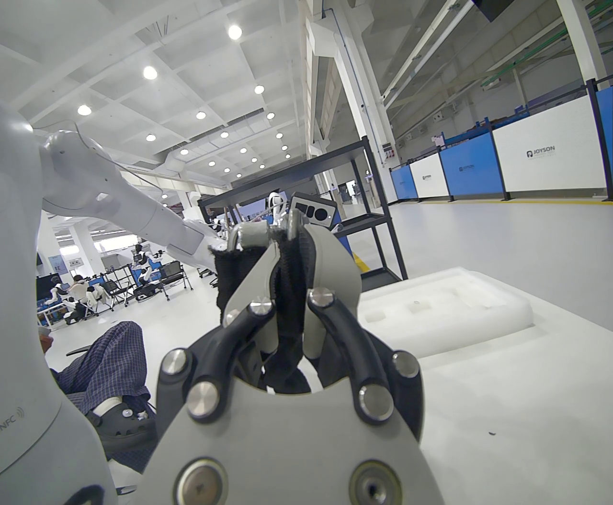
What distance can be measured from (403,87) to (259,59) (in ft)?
10.485

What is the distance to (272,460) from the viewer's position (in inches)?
1.97

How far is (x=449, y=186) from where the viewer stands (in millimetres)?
4455

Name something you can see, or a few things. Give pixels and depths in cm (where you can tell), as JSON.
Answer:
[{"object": "black metal rack", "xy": [379, 224]}, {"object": "lock", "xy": [254, 235]}, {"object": "tray", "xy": [451, 301], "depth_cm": 44.0}]

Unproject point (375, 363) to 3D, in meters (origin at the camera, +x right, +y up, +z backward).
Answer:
(0.024, -0.036, -0.068)

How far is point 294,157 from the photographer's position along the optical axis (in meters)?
6.567

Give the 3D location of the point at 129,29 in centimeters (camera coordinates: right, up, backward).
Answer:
(-181.5, 234.5, -227.1)

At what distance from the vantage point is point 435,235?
9.856ft

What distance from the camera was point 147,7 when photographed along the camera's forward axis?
7.026 feet

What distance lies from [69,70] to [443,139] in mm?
6231

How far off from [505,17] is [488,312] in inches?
252.92

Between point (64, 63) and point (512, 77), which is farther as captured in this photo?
point (512, 77)

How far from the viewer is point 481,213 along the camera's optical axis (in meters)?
3.245

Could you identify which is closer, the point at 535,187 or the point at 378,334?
the point at 378,334

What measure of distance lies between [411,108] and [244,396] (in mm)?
7667

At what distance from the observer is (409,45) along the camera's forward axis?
446.0cm

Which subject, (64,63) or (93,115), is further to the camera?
(93,115)

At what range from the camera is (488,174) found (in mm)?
3544
